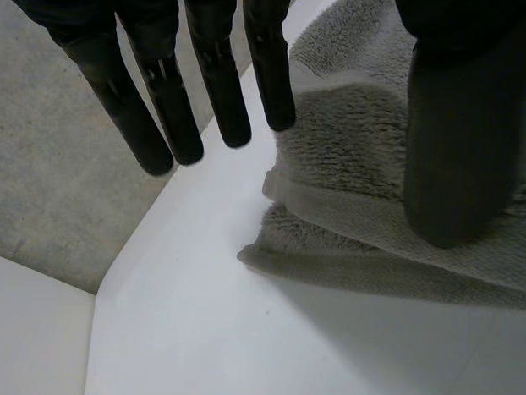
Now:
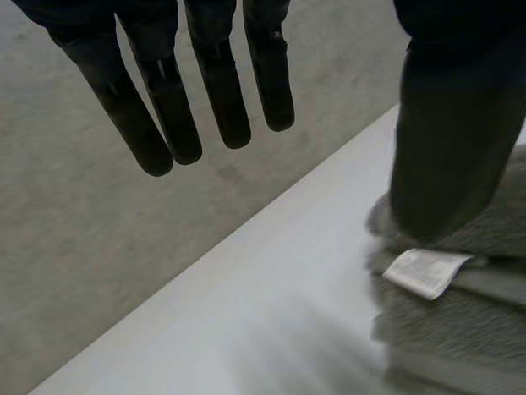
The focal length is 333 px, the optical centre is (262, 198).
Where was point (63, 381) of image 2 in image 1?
[148, 227]
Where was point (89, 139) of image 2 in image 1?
out of view
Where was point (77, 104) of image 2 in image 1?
out of view
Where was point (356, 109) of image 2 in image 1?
out of view
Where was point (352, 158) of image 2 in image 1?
out of view
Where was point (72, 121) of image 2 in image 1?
out of view
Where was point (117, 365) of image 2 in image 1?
[195, 189]
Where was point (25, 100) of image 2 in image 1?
out of view
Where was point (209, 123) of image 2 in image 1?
out of view
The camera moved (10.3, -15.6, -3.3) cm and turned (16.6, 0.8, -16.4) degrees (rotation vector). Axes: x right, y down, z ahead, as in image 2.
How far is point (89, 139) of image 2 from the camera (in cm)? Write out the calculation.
In image 1: out of view, so can't triangulate
Depth by eye ≈ 58.2 cm
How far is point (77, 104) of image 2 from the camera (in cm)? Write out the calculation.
In image 1: out of view, so can't triangulate
Depth by eye ≈ 57.1 cm
